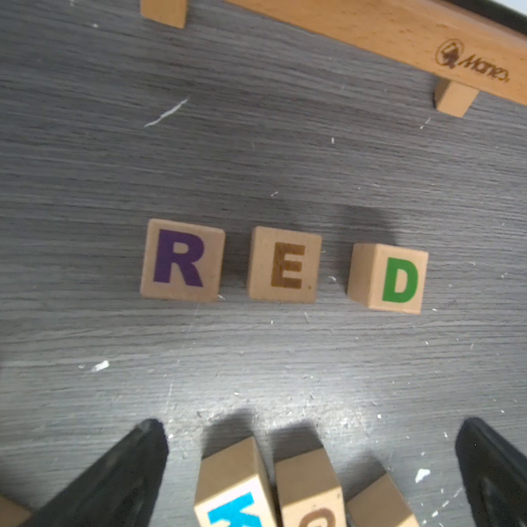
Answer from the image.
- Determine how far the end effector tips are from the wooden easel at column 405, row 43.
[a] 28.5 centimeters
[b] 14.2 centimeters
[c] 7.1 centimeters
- b
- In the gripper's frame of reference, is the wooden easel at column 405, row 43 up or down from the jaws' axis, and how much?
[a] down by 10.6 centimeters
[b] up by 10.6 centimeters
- b
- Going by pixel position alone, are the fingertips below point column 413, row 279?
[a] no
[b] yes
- b
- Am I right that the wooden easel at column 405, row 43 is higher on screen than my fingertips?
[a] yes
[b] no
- a
